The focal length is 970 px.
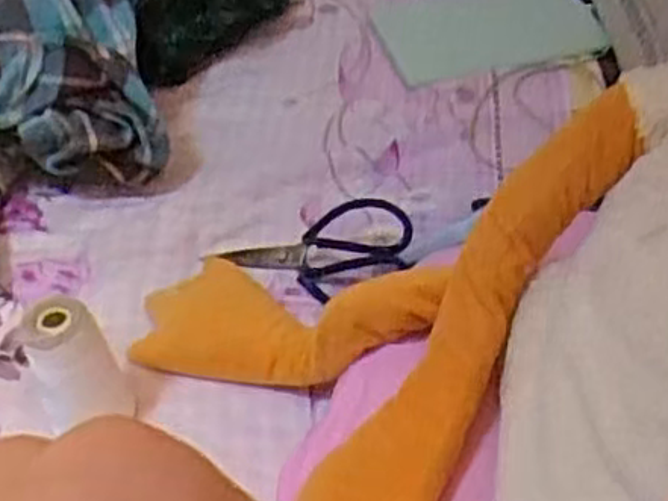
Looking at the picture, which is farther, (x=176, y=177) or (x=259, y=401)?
(x=176, y=177)

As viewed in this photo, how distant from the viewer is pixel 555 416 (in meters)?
0.48

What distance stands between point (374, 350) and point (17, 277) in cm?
36.7

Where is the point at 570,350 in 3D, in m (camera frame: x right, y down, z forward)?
(0.123, 0.052, 0.494)

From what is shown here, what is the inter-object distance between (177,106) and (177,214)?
220 mm

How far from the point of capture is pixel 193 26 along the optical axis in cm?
112.1

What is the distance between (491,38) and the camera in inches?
48.64

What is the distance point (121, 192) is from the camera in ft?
3.16

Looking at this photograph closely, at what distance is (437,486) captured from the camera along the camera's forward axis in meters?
0.54

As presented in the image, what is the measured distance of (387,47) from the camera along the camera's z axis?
4.010 ft

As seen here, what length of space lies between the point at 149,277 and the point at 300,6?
51.0 centimetres

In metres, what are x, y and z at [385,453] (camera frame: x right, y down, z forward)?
(0.031, 0.120, 0.561)

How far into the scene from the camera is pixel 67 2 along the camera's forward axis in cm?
95.0

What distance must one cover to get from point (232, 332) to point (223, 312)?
0.061ft

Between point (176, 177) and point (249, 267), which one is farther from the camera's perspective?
point (176, 177)

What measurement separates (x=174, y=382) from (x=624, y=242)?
15.15 inches

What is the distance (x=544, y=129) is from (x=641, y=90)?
1.634 ft

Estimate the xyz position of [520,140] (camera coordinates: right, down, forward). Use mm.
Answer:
(194, -113, 1004)

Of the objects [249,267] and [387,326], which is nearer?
[387,326]

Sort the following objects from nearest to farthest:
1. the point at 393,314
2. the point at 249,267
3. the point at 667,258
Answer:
the point at 667,258 < the point at 393,314 < the point at 249,267

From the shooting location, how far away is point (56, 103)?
3.000ft

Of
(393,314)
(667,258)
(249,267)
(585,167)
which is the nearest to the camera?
(667,258)

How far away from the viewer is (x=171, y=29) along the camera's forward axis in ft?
3.65
